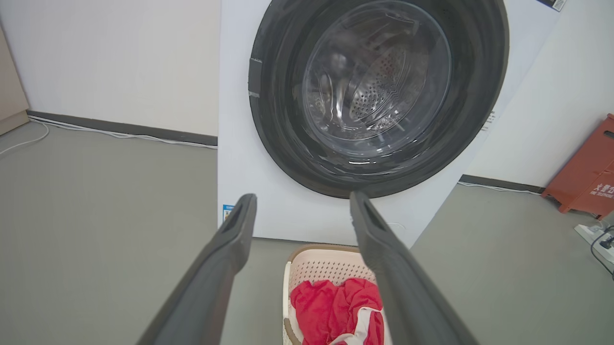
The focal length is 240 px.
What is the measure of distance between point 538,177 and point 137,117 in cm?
205.2

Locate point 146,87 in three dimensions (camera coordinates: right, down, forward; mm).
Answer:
(-662, -327, 954)

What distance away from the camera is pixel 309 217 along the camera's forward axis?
2.071ft

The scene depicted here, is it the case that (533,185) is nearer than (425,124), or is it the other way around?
(425,124)

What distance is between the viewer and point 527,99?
956 millimetres

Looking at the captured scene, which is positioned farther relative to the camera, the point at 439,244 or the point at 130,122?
the point at 130,122

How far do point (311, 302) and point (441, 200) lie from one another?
431mm

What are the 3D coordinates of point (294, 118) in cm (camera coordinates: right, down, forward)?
(-2.2, -9.5, 46.7)

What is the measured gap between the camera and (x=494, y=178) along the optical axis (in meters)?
1.213

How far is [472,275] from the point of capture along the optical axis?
71.6 cm

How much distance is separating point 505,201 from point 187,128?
5.232 feet

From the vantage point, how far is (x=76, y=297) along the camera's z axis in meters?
0.466

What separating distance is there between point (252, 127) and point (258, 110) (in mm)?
53

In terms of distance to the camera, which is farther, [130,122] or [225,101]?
[130,122]

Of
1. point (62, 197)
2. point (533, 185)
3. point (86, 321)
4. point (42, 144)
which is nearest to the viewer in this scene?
point (86, 321)

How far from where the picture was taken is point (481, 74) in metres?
0.431

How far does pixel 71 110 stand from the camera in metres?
0.979

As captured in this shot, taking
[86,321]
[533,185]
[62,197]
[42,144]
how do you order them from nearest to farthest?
[86,321]
[62,197]
[42,144]
[533,185]

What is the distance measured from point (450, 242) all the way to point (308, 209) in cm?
57.7

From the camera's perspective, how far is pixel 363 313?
0.461 m

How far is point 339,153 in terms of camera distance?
1.723 feet

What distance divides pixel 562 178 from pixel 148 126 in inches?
83.65

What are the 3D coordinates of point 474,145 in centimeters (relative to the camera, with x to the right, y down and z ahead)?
(39.9, -4.8, 53.8)
